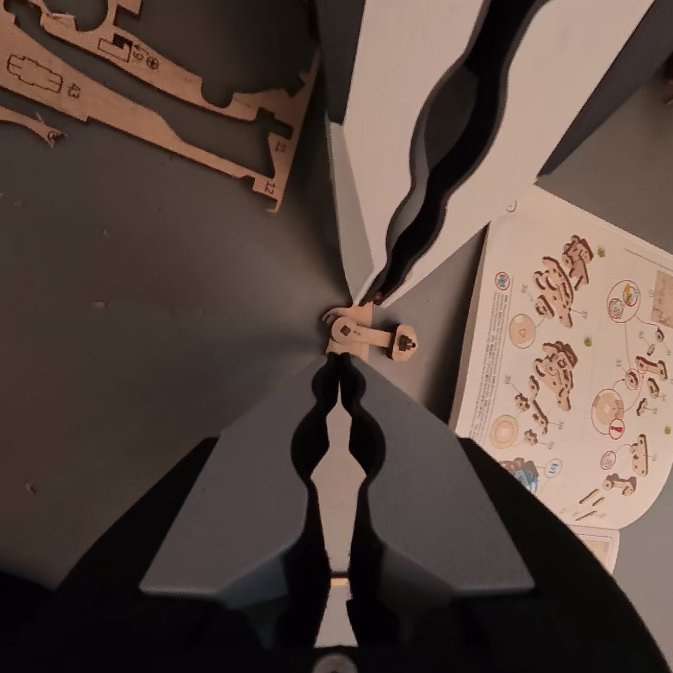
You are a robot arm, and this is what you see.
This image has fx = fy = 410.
Work out how far the instruction booklet @ (594, 355) is from the point at (523, 179). I need it in cm.
Roughly 11.2 cm.

How far does the point at (486, 533) lie from the point of view of this shot in cm?
Close to 6.8 cm.

Find which of the point at (523, 179) and the instruction booklet @ (594, 355) lies farther from the camera.
I think the instruction booklet @ (594, 355).

